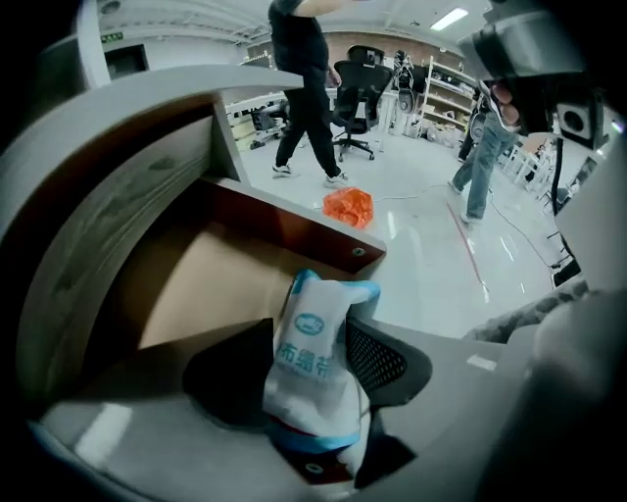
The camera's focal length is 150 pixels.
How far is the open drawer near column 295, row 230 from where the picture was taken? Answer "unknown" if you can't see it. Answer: Roughly 13.5 cm from the viewpoint.
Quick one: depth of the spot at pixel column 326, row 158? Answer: It's about 103.5 cm away.
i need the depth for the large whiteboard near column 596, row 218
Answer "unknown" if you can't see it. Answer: unknown
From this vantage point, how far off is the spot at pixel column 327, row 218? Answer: Around 12.9 cm.
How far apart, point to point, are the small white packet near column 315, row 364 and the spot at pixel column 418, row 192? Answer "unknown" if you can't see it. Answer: Estimated: 155.4 cm.
